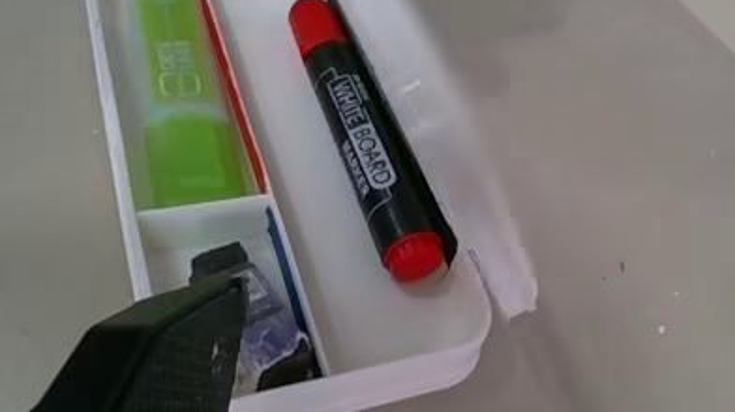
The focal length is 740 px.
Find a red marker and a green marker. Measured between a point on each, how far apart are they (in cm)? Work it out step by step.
Red marker: at (366, 165), depth ~ 22.7 cm
Green marker: at (182, 90), depth ~ 23.6 cm
Gap across the image ~ 6.5 cm
Depth gap = 23.6 - 22.7 = 0.9 cm
Straight-line distance = sqrt(gap across the image**2 + depth gap**2) = sqrt(6.5**2 + 0.9**2) = 6.6 cm
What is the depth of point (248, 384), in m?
0.190
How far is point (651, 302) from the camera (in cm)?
23.4
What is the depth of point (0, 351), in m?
0.189
